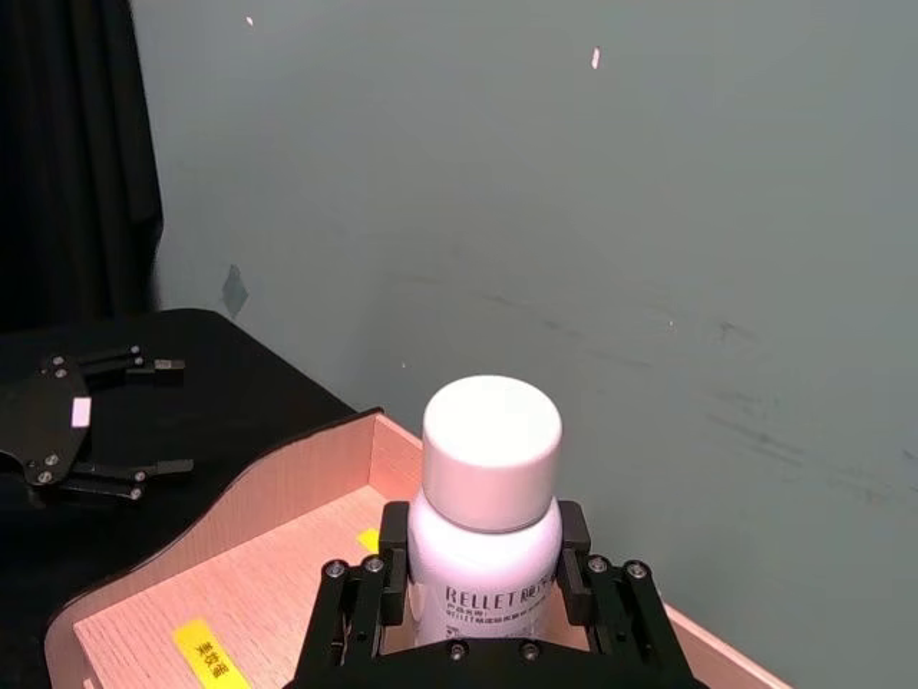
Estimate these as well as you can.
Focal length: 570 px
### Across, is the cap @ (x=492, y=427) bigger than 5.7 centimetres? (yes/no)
no

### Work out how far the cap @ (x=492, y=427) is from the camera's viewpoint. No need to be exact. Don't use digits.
thirteen centimetres

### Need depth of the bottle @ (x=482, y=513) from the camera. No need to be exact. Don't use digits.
thirteen centimetres

